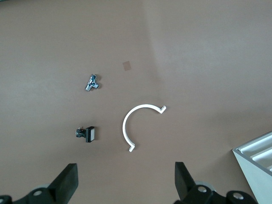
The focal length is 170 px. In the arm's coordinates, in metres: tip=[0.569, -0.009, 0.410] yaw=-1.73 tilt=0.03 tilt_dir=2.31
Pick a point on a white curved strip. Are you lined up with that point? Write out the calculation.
White curved strip: at (125, 124)
Spot straight below the gripper: (136, 108)
Error right in the image ≈ -0.042 m
Error up in the image ≈ -0.057 m
Image right, in the arm's axes = (cos(yaw), sin(yaw)) = (cos(-1.73), sin(-1.73)) = (-0.159, -0.987)
Image up, in the arm's axes = (-sin(yaw), cos(yaw)) = (0.987, -0.159)
Move = error right × image right + error up × image up = -0.042 × (-0.159, -0.987) + (-0.057) × (0.987, -0.159) = (-0.050, 0.051) m
Target = tip + move = (0.569, -0.009) + (-0.050, 0.051) = (0.519, 0.042) m
Distance to move = √((-0.050)² + 0.051²) = 0.071 m
Lined up (within 0.02 m)? 0.071 ≥ 0.02, so no
